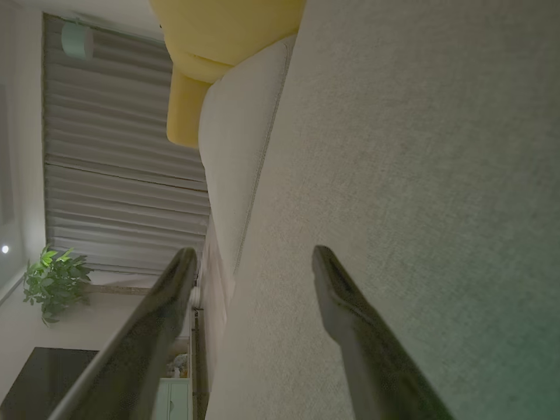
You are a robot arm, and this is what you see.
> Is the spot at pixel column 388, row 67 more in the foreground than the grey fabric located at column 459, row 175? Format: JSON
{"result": false}
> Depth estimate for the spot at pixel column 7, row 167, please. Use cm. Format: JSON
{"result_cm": 284.3}
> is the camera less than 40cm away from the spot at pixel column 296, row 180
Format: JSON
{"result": true}
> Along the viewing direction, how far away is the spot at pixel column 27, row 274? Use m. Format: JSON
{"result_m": 2.717}
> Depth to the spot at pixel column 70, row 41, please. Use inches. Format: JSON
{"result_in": 96.5}
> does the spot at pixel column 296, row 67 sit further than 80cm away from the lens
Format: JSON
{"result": false}
